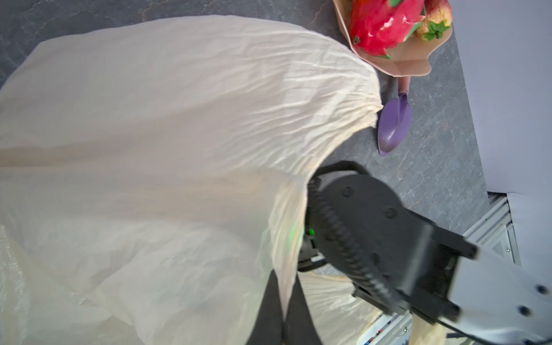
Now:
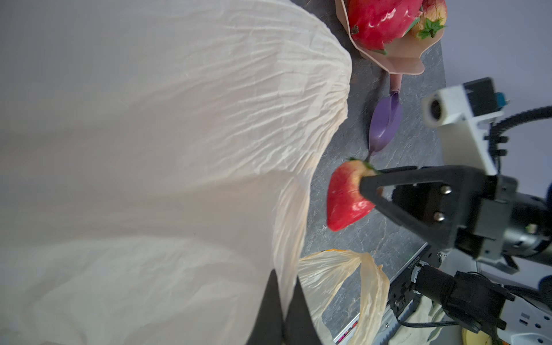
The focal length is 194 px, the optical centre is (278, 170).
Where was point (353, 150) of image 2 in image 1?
[362, 151]
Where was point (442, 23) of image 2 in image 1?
[447, 24]
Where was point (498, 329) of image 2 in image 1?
moved
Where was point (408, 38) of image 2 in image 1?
[415, 42]
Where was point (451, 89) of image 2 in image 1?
moved
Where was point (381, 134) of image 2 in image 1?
[390, 135]
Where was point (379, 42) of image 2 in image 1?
[381, 48]
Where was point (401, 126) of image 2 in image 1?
[414, 126]
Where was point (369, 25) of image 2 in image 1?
[369, 34]
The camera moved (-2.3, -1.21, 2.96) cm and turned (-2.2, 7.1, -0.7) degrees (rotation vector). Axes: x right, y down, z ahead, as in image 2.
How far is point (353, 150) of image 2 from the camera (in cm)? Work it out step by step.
In image 1: (362, 151)
Lens distortion: small
With the camera's turn undone = (362, 151) rotated by (2.2, -7.1, 0.7) degrees = (335, 145)
Shift in x = 335 - 353 = -18 px
Pixels from centre = 335 - 278 = 57 px
Depth = (focal length × move right - pixels from centre × move ahead) / shift = (194 × (-2.3) - 57 × 2.96) / (-18) = (-446.2 - 168.72) / (-18) = -614.92 / (-18) = 34.2 cm
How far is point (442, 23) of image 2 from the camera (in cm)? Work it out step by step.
In image 1: (447, 24)
Lens distortion: small, but non-square pixels can throw off triangulation
Estimated depth ≈ 30.8 cm
